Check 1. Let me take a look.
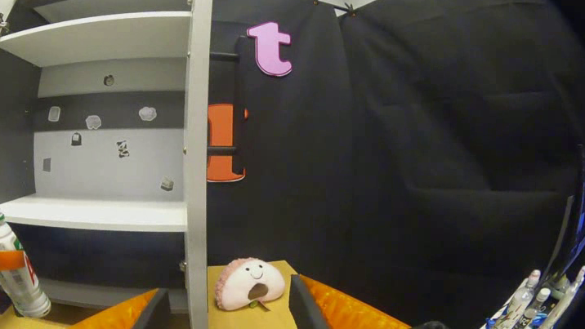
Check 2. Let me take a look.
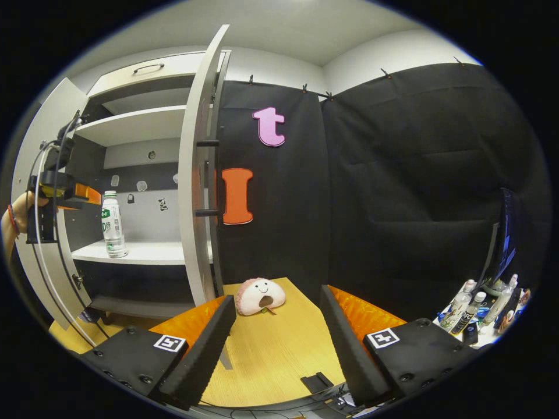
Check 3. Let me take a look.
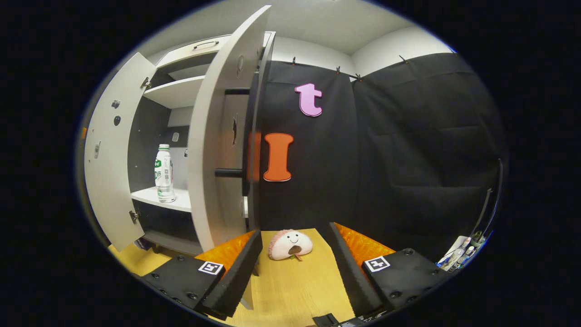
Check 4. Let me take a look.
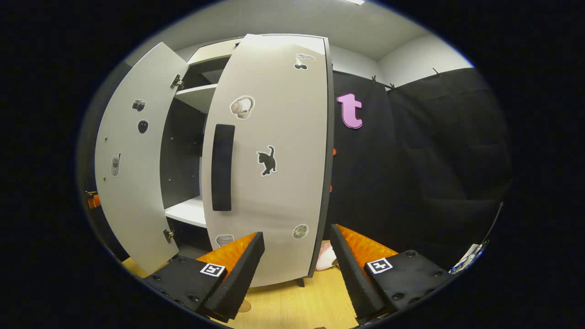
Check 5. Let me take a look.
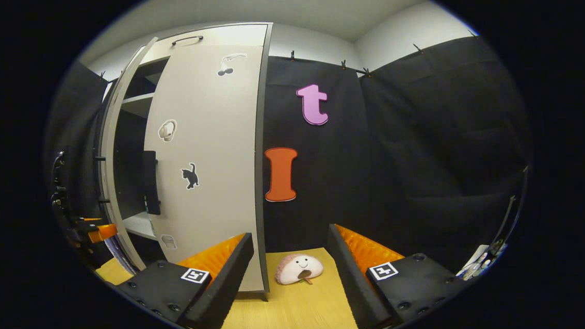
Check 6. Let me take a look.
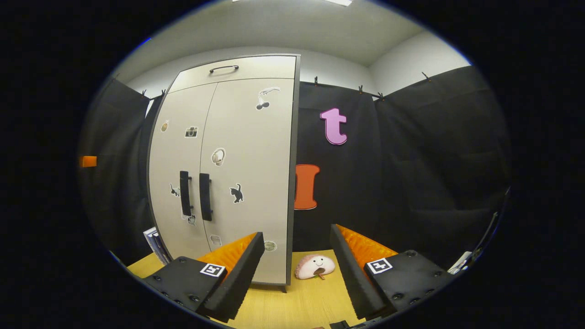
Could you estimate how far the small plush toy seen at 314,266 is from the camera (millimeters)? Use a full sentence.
The small plush toy seen at 314,266 has a depth from the camera of 601 mm.

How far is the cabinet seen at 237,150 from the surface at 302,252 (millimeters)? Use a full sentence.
The vector from the cabinet seen at 237,150 to the surface at 302,252 has a length of 948 mm.

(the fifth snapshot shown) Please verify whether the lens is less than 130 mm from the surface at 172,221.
nope

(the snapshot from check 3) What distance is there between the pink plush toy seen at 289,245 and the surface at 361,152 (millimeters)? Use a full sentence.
The distance from the pink plush toy seen at 289,245 to the surface at 361,152 is 885 mm.

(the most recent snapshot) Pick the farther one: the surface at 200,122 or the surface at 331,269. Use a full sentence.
Seen from the camera, of the surface at 200,122 and the surface at 331,269 the further one is the surface at 331,269.

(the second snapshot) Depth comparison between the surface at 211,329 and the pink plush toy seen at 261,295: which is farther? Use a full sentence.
Between the surface at 211,329 and the pink plush toy seen at 261,295, the greater distance from the camera belongs to the pink plush toy seen at 261,295.

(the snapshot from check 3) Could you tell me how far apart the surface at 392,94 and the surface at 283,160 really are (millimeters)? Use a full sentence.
Measured in 3D, the distance from the surface at 392,94 to the surface at 283,160 is 977 mm.

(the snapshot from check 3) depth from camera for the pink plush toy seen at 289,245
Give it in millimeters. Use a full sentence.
The camera's distance to the pink plush toy seen at 289,245 comes out to 593 mm.

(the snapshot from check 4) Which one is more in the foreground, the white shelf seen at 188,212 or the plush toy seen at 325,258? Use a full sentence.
Of the white shelf seen at 188,212 and the plush toy seen at 325,258, the camera is closer to the white shelf.

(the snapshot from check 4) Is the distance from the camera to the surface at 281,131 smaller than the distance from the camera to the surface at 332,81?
yep

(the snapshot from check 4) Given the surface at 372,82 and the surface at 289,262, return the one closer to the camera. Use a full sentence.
Of the surface at 372,82 and the surface at 289,262, nearest the camera position is the surface at 289,262.

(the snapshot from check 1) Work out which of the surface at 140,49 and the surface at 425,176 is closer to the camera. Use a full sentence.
Of the surface at 140,49 and the surface at 425,176, nearest the camera position is the surface at 140,49.

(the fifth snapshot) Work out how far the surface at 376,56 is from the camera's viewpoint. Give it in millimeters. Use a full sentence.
By my estimate, the surface at 376,56 is 1457 mm from the camera.

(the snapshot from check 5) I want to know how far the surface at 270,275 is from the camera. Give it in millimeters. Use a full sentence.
Relative to the camera, the surface at 270,275 sits at a depth of 651 mm.

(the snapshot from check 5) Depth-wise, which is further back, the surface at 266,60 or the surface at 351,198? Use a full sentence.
From the camera's viewpoint, the farther of the surface at 266,60 and the surface at 351,198 is the surface at 351,198.

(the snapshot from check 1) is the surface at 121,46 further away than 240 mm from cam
yep

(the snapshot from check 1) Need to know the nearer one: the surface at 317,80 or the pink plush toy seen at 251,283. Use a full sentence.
Of the two, the surface at 317,80 and the pink plush toy seen at 251,283, the one nearest the camera is the pink plush toy seen at 251,283.

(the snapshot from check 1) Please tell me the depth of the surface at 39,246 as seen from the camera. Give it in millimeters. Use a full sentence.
Measured from the camera, the surface at 39,246 is 499 mm away.

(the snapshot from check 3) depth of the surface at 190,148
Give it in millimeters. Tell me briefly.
The depth of the surface at 190,148 is 102 mm.

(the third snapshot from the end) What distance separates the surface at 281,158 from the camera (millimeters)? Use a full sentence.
The camera's distance to the surface at 281,158 comes out to 299 mm.

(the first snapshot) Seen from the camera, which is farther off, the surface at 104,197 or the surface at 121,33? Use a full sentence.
For the surface at 104,197 versus the surface at 121,33, the deeper object is the surface at 104,197.

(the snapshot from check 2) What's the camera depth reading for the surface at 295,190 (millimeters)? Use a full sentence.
The surface at 295,190 lies at roughly 1108 mm from the camera.

